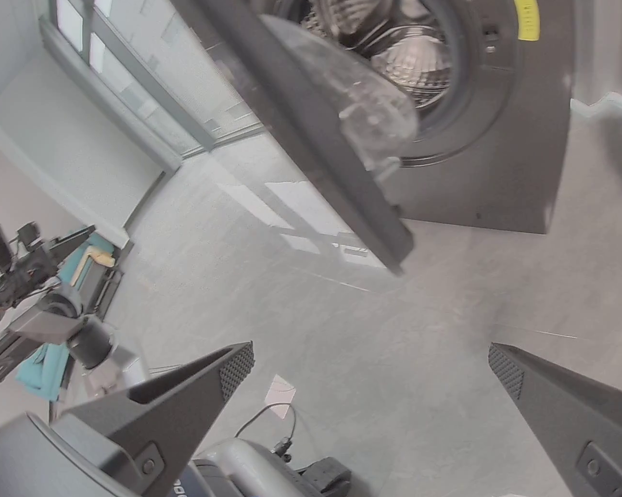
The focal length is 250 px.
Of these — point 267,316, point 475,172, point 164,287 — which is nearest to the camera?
point 475,172

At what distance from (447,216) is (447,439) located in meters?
0.513

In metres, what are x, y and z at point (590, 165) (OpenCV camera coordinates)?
(0.745, -0.209, 0.388)

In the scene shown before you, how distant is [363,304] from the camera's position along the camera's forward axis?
665mm

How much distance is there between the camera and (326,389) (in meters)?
0.611

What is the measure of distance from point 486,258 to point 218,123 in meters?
2.477

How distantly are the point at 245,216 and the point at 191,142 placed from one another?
2.135 meters

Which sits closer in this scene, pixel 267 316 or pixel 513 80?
pixel 513 80

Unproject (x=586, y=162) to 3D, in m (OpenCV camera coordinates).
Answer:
(0.742, -0.221, 0.400)

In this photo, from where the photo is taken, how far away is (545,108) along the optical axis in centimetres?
20.6

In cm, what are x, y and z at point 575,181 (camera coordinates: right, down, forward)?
(68.1, -16.1, 41.1)

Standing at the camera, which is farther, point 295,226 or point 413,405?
point 295,226

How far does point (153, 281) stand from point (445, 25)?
205.1 cm

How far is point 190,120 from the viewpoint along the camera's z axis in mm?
2367

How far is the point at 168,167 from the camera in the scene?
3.218 m

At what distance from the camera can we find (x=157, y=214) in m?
2.663

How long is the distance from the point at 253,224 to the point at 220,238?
26.9cm

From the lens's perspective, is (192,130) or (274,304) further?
(192,130)

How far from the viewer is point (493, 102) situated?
25.4 cm

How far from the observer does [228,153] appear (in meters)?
2.165

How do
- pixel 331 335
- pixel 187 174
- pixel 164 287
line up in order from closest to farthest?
1. pixel 331 335
2. pixel 164 287
3. pixel 187 174

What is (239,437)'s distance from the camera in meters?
0.695

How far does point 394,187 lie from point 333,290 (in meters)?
0.350
